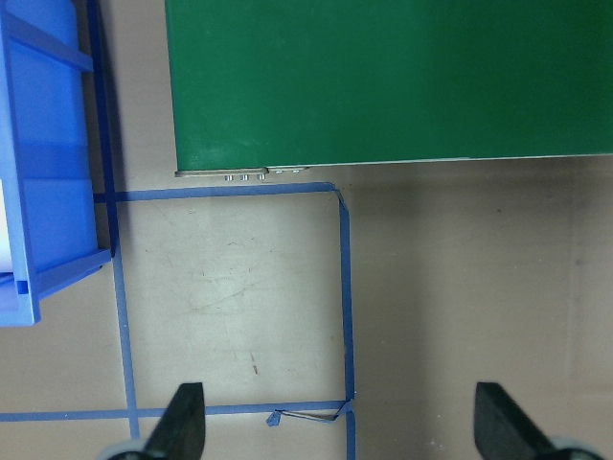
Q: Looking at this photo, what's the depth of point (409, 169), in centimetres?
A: The camera is 45.5 centimetres from point (409, 169).
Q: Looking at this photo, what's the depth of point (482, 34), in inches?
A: I'd say 14.6 inches.
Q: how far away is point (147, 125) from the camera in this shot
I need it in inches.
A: It's 17.6 inches away.
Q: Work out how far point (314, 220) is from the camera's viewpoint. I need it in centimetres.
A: Maybe 46.2 centimetres.
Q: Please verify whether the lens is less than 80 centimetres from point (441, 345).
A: Yes.
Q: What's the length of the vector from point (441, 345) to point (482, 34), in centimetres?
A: They're about 30.8 centimetres apart.
